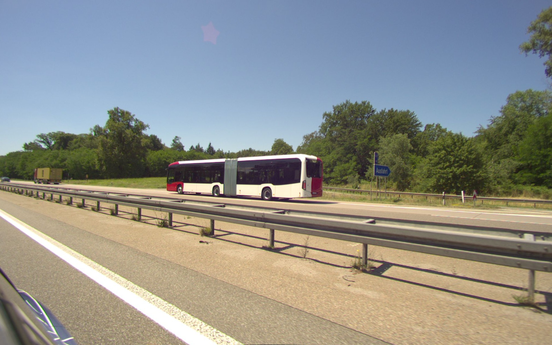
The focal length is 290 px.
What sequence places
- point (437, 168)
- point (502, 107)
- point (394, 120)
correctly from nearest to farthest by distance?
point (437, 168) < point (502, 107) < point (394, 120)

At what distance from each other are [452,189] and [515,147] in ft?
68.3

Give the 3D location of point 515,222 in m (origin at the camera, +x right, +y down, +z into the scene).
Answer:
(9.22, 1.86, 10.86)

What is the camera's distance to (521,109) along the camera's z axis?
5776cm

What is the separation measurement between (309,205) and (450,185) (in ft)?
83.3

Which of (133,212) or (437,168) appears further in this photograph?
(437,168)

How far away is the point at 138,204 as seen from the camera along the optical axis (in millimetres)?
9038

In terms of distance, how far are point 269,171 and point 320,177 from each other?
21.9ft

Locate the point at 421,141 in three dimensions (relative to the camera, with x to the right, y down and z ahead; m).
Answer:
(40.20, -7.84, 76.78)

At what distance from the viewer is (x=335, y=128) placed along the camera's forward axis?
74.4 metres

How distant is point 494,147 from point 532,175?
7975 millimetres

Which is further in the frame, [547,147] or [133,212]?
[547,147]

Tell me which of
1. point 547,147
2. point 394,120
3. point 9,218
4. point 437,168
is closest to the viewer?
point 9,218

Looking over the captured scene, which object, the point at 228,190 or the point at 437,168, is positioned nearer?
the point at 228,190

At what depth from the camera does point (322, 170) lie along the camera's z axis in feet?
61.1

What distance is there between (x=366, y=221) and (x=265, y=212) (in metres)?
4.90

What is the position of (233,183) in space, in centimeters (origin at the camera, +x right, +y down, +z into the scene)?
(-324, 100, 2398)

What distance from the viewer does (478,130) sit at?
175ft

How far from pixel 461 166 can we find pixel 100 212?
39.4 meters

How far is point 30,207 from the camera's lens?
14112 mm

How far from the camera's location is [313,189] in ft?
61.8

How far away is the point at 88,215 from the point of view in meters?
11.1

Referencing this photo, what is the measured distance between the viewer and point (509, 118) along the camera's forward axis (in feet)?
164
